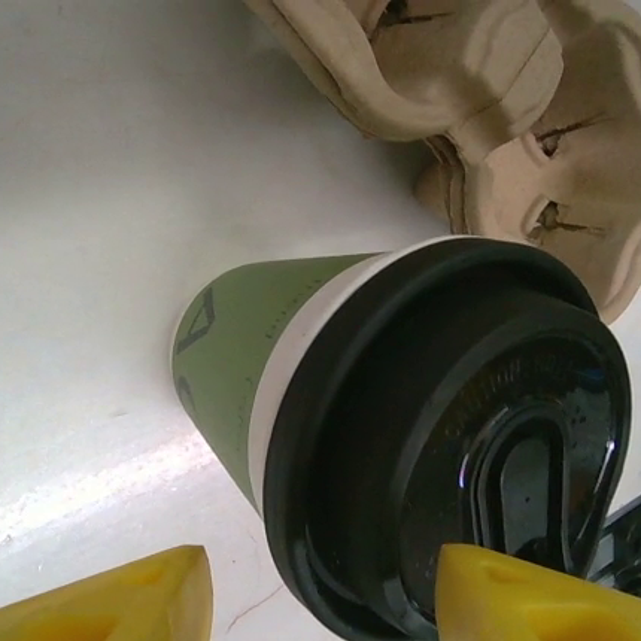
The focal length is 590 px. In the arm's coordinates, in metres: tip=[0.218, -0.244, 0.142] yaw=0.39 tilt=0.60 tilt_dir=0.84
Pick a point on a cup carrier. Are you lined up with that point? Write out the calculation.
Cup carrier: at (494, 75)
Where the gripper would land, going straight down: (294, 549)
Gap right in the picture ≈ 0.105 m
Gap up in the picture ≈ 0.102 m
Picture right, in the arm's axes = (cos(yaw), sin(yaw)) = (cos(0.39), sin(0.39)) = (0.925, 0.380)
Picture up, in the arm's axes = (-sin(yaw), cos(yaw)) = (-0.380, 0.925)
Move = gap right * picture right + gap up * picture up = 0.105 * (0.925, 0.380) + 0.102 * (-0.380, 0.925) = (0.058, 0.134) m
New position = tip + move = (0.218, -0.244) + (0.058, 0.134) = (0.276, -0.110) m
Length of the move = sqrt(0.058^2 + 0.134^2) = 0.146 m
Lined up (within 0.02 m)? 0.146 >= 0.02, so no
